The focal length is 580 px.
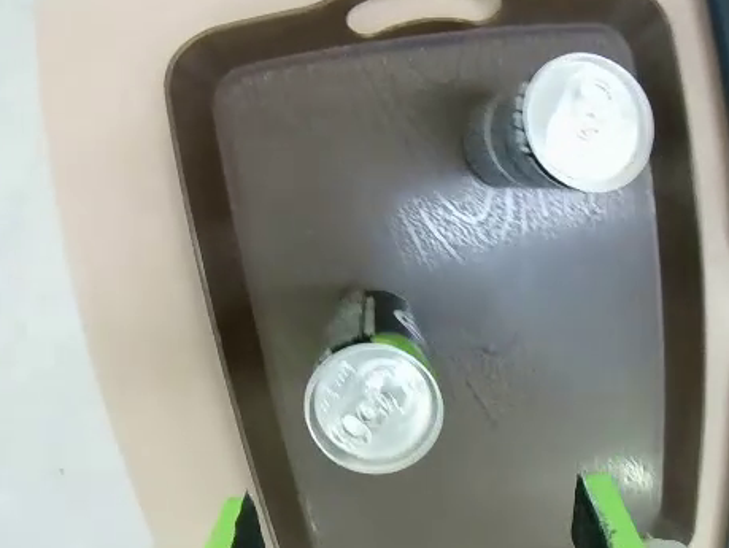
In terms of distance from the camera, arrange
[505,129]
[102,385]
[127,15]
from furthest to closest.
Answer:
[102,385]
[127,15]
[505,129]

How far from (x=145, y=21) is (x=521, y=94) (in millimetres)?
223

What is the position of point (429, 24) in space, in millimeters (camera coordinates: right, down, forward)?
(35, -140, 301)

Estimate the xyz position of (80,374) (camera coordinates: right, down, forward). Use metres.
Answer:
(-0.180, 0.060, 0.330)

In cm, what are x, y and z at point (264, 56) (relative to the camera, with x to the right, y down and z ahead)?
(-5.5, -12.0, 29.9)

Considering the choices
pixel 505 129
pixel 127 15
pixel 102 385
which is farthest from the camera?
pixel 102 385

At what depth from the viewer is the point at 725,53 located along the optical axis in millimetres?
304

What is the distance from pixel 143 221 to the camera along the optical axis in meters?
0.317

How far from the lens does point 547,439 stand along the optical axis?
0.341 metres

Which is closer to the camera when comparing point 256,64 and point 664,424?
point 256,64

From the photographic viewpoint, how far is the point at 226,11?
0.299 m

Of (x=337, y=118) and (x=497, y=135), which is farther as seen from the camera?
(x=337, y=118)

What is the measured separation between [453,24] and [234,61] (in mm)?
122

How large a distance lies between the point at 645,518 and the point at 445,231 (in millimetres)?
257

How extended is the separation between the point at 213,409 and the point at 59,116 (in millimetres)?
201

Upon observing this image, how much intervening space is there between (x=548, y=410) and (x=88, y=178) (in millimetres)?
313

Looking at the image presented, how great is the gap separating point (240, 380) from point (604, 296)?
8.65 inches

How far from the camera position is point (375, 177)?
31.3 cm

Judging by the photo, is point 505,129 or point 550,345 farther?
point 550,345

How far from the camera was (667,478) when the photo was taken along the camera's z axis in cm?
34.9

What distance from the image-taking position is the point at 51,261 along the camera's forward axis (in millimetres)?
318

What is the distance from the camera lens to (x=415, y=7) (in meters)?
0.298

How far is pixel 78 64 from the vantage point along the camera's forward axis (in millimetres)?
300
